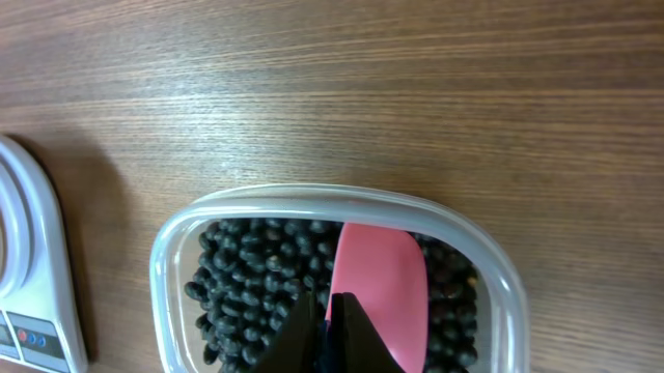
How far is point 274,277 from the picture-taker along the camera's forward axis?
150 millimetres

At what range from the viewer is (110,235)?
0.896 feet

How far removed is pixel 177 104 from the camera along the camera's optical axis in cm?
23.0

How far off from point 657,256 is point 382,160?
5.25 inches

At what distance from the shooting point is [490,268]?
4.37 inches

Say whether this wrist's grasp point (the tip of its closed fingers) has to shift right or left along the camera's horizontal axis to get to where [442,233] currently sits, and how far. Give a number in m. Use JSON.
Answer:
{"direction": "right", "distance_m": 0.039}

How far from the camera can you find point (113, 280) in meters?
0.28

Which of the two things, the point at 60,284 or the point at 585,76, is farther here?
the point at 60,284

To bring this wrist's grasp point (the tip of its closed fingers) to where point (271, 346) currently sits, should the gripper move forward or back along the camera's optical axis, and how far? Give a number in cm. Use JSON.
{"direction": "back", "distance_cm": 3.1}

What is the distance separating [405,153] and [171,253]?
0.420 feet

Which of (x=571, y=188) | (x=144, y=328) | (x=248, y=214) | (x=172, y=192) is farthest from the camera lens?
(x=144, y=328)

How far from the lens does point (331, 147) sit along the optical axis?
0.20 metres

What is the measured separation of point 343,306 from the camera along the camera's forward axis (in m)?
0.08

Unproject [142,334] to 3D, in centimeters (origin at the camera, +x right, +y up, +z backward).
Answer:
(-15.5, -12.4, -27.7)

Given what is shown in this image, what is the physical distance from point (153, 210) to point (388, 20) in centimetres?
21.0

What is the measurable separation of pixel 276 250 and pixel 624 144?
0.16 metres

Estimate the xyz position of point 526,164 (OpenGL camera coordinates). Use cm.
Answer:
(9.7, 1.1, -16.4)

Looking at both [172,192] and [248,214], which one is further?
[172,192]

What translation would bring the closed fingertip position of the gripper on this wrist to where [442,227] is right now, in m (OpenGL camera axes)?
(0.039, 0.021, -0.020)

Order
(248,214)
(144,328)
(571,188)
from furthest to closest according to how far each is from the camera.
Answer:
(144,328) > (571,188) > (248,214)

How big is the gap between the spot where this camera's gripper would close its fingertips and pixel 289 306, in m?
0.06

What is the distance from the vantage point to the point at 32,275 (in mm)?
277

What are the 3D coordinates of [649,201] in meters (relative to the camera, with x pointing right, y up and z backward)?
(0.144, -0.007, -0.150)

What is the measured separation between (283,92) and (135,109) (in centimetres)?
12.2

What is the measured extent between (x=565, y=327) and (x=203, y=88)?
0.819 ft

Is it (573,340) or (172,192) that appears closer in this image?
(573,340)

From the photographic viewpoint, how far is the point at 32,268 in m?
0.28
